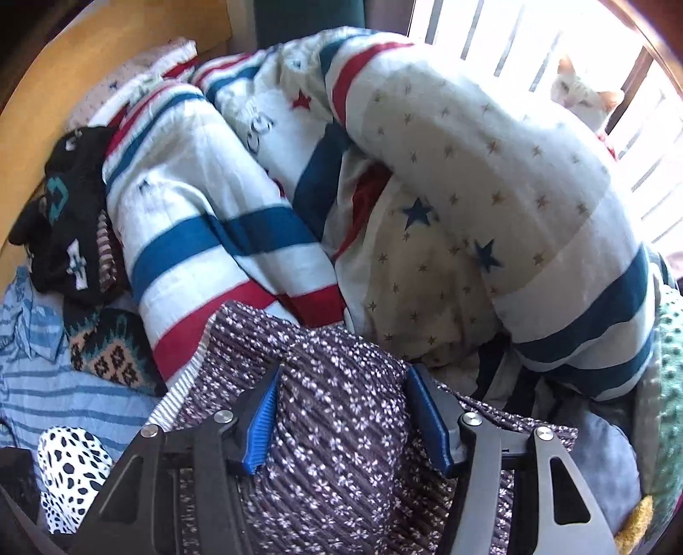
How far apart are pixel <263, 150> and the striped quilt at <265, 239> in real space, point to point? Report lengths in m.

About 0.113 meters.

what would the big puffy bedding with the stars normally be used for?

keeping warm in bed

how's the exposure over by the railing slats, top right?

overexposed, nearly washed out

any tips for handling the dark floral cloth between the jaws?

pinch a fold, lift slowly, avoid snagging

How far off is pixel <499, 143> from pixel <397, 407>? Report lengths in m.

About 0.178 meters.

